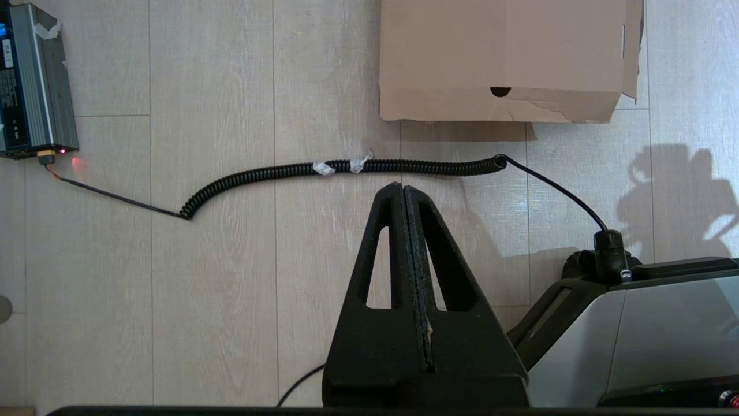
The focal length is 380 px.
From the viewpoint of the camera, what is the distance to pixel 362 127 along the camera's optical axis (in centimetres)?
63.8

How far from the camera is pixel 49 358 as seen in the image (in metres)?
0.65

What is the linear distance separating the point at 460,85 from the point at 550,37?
13.0 cm

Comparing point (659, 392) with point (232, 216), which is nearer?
point (659, 392)

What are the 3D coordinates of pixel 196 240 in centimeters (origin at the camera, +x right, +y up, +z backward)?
(-29.7, -4.8, -64.4)

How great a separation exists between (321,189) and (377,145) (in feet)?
0.40

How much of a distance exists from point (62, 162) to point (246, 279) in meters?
0.39

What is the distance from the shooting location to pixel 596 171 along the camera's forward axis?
62.7 centimetres

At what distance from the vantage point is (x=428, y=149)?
635 mm

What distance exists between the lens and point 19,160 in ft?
2.15

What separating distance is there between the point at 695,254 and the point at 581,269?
0.24 metres

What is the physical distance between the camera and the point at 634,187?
62.5 centimetres

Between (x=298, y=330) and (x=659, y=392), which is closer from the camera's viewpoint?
(x=659, y=392)

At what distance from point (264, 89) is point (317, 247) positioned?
0.28 m

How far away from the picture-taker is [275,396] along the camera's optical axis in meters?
0.64

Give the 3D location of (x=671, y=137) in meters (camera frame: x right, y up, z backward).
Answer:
(0.506, 0.126, -0.625)

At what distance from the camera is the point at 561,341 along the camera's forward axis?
365mm

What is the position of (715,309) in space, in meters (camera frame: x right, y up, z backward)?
(0.340, -0.096, -0.366)

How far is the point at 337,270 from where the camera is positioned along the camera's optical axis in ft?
2.09

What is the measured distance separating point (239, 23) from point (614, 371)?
72.4 centimetres

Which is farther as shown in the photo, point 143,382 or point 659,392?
point 143,382
